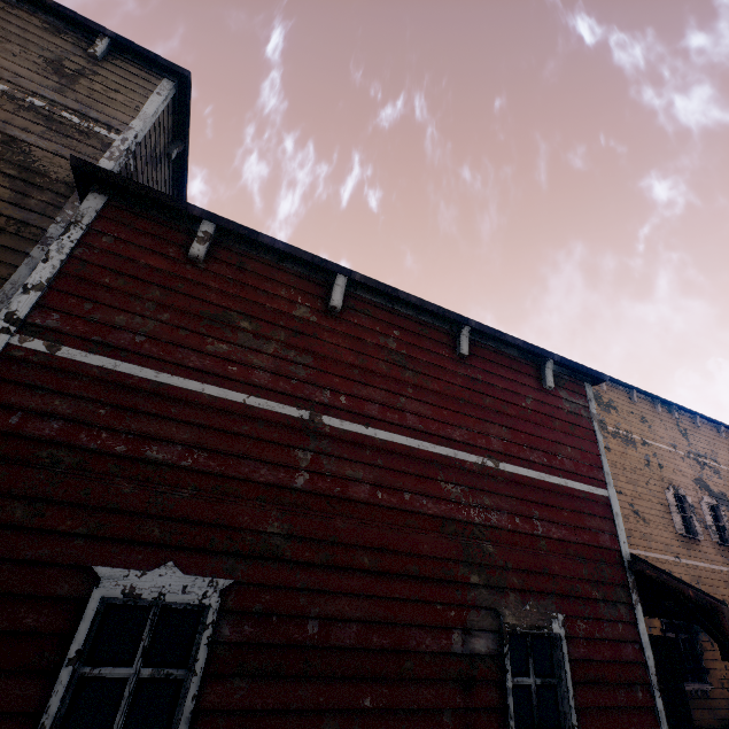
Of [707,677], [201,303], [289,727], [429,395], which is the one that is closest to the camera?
[289,727]

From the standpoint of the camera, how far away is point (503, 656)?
3.96 m

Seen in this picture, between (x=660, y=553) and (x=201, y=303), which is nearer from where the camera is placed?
(x=201, y=303)

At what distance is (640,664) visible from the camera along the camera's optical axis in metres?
4.70

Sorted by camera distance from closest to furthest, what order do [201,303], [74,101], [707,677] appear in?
[201,303] < [74,101] < [707,677]

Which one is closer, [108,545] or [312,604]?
[108,545]

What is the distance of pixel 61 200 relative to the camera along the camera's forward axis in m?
4.98

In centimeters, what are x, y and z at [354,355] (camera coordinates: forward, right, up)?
(482, -13, 12)

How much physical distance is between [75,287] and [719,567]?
18998 millimetres

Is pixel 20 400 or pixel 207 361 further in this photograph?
pixel 207 361

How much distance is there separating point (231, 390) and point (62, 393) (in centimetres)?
143

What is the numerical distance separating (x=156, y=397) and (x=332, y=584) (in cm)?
250

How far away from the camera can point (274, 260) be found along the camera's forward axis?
16.0ft

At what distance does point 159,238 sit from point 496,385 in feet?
16.5

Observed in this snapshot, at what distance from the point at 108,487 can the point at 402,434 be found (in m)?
3.05

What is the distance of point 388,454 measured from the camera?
174 inches

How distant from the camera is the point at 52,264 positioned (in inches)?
145

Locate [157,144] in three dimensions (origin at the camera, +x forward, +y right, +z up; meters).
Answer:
(6.97, -3.91, 4.17)

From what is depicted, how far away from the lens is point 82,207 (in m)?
4.07

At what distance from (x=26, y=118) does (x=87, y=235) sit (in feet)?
10.0

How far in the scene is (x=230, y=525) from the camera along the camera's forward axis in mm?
3402

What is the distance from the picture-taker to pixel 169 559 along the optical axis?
10.2 feet

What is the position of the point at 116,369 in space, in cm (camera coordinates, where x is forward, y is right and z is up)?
(355, -239, -5)
